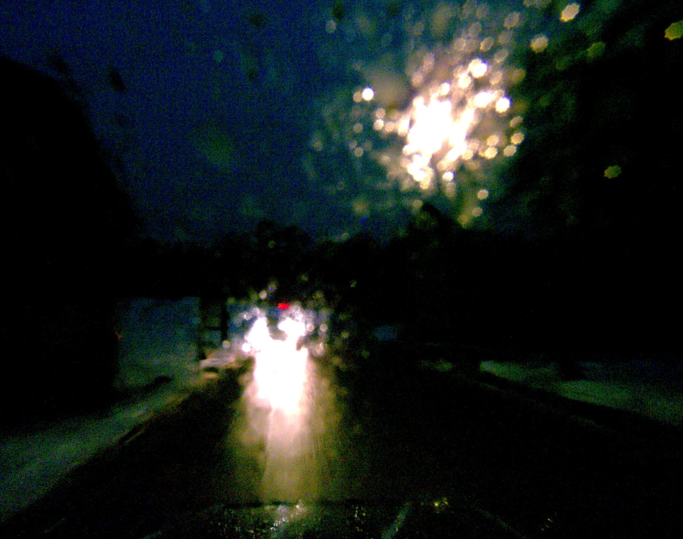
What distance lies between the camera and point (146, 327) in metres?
19.5

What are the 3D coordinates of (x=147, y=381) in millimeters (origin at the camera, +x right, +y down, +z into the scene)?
(-5055, 2902, 8717)

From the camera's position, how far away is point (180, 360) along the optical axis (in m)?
12.1

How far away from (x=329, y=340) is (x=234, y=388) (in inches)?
515

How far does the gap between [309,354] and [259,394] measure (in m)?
6.29

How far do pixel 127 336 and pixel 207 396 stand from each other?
11.4 m

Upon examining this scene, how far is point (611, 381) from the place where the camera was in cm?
981

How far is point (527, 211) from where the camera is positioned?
329 inches

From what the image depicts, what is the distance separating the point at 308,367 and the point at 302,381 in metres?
2.10

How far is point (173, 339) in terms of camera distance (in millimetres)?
17285

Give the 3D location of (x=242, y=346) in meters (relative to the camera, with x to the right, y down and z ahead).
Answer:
(-4.77, 3.68, 16.91)

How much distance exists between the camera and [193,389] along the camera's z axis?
7547mm

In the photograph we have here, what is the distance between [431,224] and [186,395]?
23.6 m

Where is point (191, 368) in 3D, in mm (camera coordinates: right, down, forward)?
(-4456, 2936, 10182)

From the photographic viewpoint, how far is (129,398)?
23.4 ft

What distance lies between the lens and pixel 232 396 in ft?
23.5

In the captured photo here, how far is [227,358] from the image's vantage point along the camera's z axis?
42.7ft

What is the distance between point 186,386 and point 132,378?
2188mm
